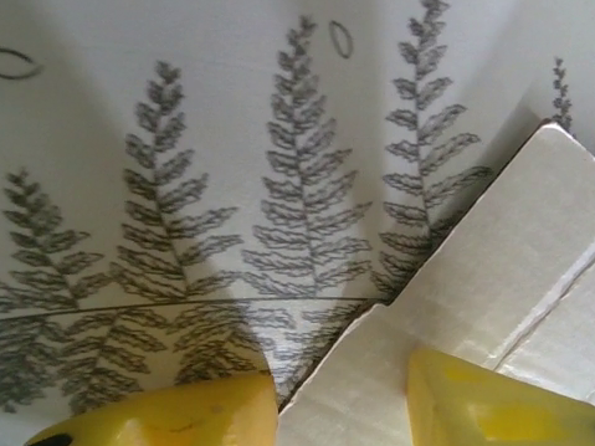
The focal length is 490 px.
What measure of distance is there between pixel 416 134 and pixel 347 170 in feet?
0.041

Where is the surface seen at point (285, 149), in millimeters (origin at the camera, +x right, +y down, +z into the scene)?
(-2, -10, 68)

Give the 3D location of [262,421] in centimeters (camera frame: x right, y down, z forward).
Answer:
(-0.6, 3.5, 8.9)

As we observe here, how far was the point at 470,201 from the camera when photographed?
86mm

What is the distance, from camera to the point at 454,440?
6.1cm

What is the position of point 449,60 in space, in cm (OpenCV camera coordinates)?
(2.3, -2.4, 7.0)

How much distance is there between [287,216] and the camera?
73 mm

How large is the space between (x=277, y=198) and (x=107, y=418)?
3.9 cm

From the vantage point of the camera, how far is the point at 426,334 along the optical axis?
0.306ft

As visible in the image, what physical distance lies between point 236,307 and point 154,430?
2.2cm

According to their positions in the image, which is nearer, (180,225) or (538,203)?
(180,225)

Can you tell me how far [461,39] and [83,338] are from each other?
2.75 inches

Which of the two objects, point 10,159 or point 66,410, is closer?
point 10,159

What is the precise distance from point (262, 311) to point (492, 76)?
0.174ft

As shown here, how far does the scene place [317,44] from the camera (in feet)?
0.203

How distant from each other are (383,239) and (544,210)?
0.033m

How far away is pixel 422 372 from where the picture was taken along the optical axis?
0.081m

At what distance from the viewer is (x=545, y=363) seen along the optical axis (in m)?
0.106

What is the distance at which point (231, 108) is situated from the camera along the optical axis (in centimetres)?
6.2

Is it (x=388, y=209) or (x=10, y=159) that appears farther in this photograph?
(x=388, y=209)

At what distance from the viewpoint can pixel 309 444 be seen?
0.097 metres
